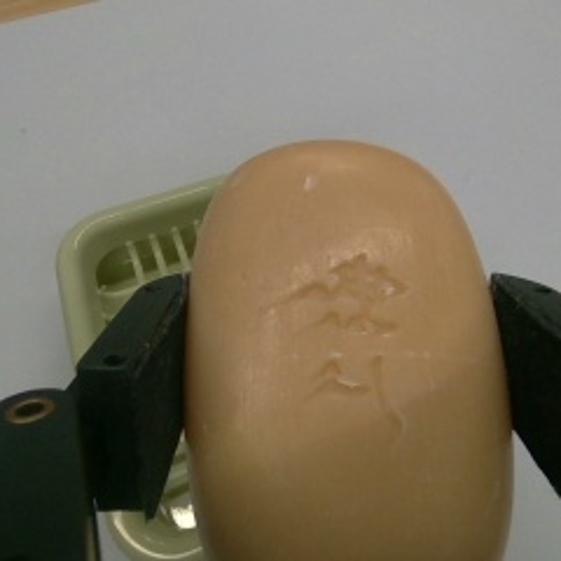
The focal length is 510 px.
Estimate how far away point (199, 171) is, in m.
0.231
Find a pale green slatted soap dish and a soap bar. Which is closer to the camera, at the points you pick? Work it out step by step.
Pale green slatted soap dish: pixel (127, 246), depth ≈ 18.8 cm
Soap bar: pixel (347, 424), depth ≈ 7.3 cm
Compare the depths: 7.3 < 18.8
Answer: soap bar
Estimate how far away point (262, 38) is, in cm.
27.4
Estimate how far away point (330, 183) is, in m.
0.088
